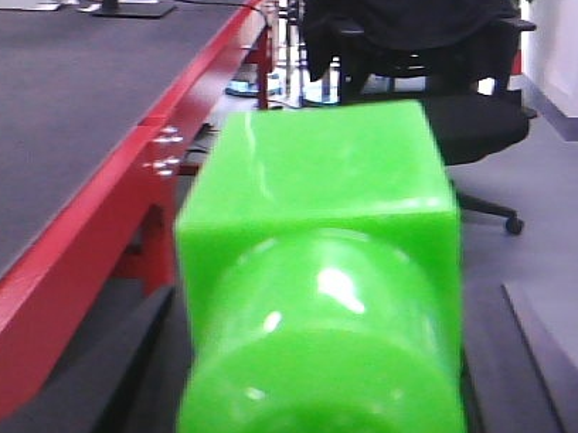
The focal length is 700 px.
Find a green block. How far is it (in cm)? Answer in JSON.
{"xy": [319, 292], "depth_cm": 8.0}
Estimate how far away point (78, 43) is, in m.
1.439
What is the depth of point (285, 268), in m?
0.084
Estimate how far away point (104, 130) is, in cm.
97.6
